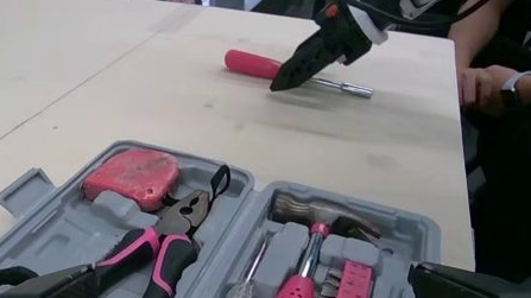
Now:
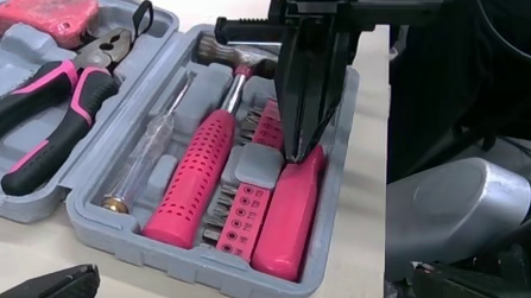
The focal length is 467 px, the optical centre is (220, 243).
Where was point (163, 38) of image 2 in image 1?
[239, 198]
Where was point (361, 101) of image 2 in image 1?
[445, 256]
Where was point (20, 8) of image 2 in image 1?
[109, 176]
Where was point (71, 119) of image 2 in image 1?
[153, 292]
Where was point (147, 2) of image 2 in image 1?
[225, 168]
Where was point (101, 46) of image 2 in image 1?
[181, 211]
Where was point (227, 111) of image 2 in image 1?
[305, 276]
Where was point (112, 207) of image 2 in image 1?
out of view
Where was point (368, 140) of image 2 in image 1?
out of view
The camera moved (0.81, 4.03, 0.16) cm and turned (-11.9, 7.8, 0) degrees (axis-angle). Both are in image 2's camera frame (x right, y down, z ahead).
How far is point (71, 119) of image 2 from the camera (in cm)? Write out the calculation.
Match in image 1: (153, 292)
Lens distortion: small
Without the rotation = (153, 292) rotated by (11.9, -7.8, 0) degrees = (86, 195)
Disparity in y = 195 - 119 = 76 px
Pixels from centre = 195 - 243 = -48 px
Depth = (focal length · move down - pixels from centre · move ahead) / disparity = (467 · 4.03 - (-48) · 0.16) / 76 = (1882.01 - (-7.68)) / 76 = 1889.69 / 76 = 24.9 cm
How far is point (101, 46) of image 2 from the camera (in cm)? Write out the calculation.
Match in image 1: (181, 211)
Lens distortion: small
Without the rotation = (181, 211) rotated by (11.9, -7.8, 0) degrees = (113, 109)
Disparity in y = 109 - 46 = 63 px
Pixels from centre = 109 - 243 = -134 px
Depth = (focal length · move down - pixels from centre · move ahead) / disparity = (467 · 4.03 - (-134) · 0.16) / 63 = (1882.01 - (-21.44)) / 63 = 1903.45 / 63 = 30.2 cm
